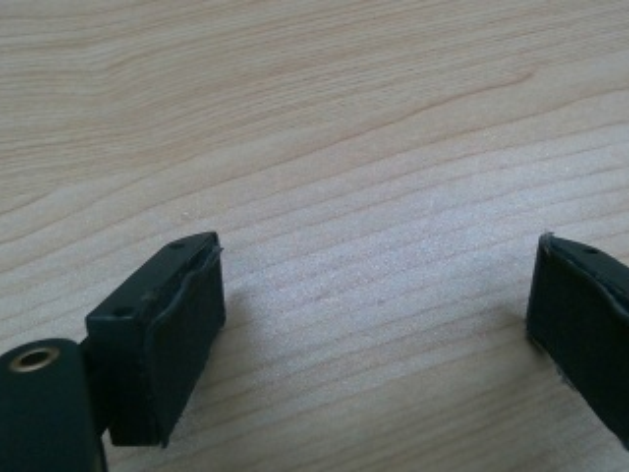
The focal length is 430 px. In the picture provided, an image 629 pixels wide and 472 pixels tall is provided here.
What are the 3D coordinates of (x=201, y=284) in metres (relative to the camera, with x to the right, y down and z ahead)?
(-0.021, 0.009, 0.081)

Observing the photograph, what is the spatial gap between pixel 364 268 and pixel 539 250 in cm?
4.5

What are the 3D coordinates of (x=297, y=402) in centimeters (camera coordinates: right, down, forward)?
(-0.4, 3.9, 10.1)

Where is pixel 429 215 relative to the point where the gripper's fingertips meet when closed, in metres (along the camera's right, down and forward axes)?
(0.018, -0.013, 0.009)

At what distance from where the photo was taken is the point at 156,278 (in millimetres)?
74

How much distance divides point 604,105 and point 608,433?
10.4 cm

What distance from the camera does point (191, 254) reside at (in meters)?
0.08

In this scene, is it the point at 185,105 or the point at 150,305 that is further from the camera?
the point at 185,105

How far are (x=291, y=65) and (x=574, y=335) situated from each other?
12.1 cm

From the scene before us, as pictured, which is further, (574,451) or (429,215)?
(429,215)

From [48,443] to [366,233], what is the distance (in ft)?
0.29

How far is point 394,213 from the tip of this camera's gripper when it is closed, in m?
0.02

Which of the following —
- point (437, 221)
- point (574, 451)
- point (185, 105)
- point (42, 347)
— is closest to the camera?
point (42, 347)

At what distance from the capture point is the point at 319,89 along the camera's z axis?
14.4cm

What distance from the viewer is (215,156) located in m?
0.13

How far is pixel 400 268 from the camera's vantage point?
0.12 metres

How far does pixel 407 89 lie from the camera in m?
0.14

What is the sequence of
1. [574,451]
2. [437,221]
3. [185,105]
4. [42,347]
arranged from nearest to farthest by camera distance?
1. [42,347]
2. [574,451]
3. [437,221]
4. [185,105]

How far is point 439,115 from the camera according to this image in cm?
13.8

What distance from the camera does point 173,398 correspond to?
0.07 metres

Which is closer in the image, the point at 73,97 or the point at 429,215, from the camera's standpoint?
the point at 429,215

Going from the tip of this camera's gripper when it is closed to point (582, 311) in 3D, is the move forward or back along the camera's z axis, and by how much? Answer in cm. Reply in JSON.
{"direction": "back", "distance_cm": 4.1}

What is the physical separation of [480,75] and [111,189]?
0.13 meters

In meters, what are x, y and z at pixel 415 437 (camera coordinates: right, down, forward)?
(0.023, 0.046, 0.097)

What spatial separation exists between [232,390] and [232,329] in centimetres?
1.5

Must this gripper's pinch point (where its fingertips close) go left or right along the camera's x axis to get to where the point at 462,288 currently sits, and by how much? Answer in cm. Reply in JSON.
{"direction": "right", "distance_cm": 2.4}

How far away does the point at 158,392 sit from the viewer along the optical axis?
0.215ft
